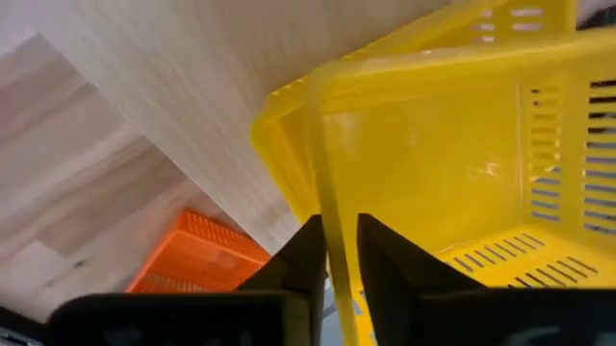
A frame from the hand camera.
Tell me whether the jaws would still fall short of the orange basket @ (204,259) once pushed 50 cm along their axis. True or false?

false

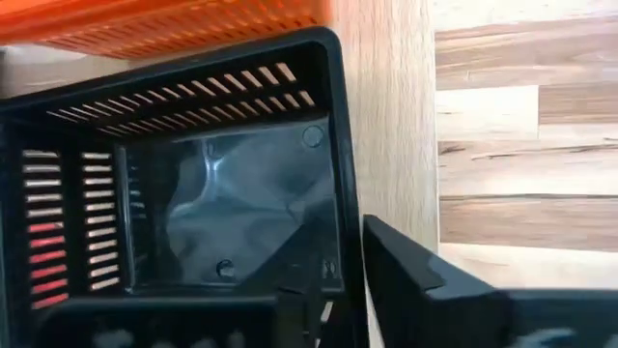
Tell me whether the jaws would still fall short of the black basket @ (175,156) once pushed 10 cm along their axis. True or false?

false

